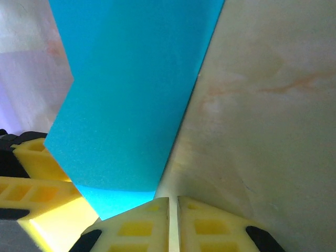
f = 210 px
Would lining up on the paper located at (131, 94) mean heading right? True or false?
False
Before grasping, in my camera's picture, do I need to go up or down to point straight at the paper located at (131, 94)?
Up
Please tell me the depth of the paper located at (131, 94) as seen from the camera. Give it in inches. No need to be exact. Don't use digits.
Three inches
